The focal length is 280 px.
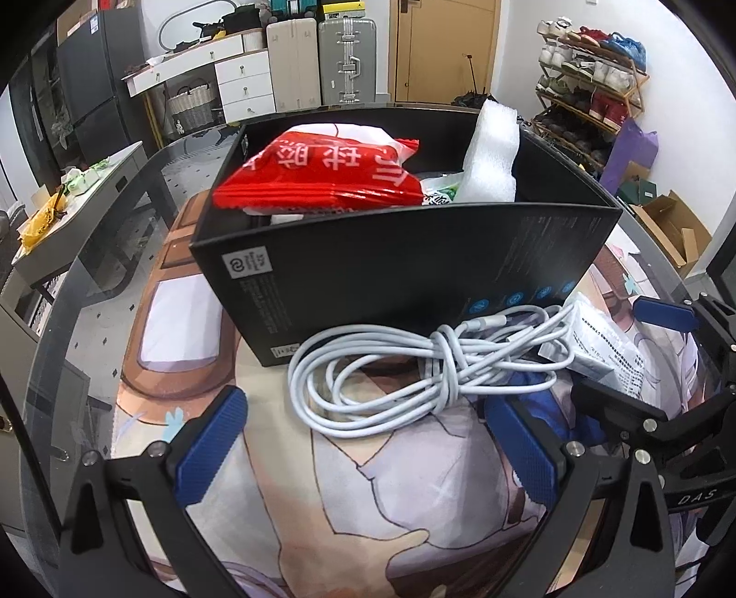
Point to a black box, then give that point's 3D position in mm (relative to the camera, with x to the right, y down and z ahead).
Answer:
(414, 256), at (15, -13, 88)

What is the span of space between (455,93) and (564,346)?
263.4 centimetres

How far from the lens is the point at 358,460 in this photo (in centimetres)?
9.9

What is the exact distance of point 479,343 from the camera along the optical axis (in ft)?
0.343

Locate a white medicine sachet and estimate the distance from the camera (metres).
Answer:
(599, 345), 0.120 metres

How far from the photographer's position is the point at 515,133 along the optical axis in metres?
0.122

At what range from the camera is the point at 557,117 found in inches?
46.67

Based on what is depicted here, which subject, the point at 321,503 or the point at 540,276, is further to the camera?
the point at 540,276

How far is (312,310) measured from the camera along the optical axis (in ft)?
0.321

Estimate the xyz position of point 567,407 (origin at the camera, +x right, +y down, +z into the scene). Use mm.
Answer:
(100, 53, 109)

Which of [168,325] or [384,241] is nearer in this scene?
[384,241]

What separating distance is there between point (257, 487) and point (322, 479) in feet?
0.090

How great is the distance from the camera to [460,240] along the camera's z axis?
3.41 inches

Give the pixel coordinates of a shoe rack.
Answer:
(586, 91)

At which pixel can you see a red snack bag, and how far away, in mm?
(322,174), 74 mm

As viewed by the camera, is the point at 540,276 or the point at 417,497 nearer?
the point at 417,497

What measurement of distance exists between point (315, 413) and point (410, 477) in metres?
0.046

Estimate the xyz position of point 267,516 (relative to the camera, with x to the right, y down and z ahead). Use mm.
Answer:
(-39, 85, 82)

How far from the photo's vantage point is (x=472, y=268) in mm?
99

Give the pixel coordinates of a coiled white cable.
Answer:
(392, 373)

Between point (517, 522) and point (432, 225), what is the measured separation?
0.122m

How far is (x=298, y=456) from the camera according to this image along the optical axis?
9.9 cm
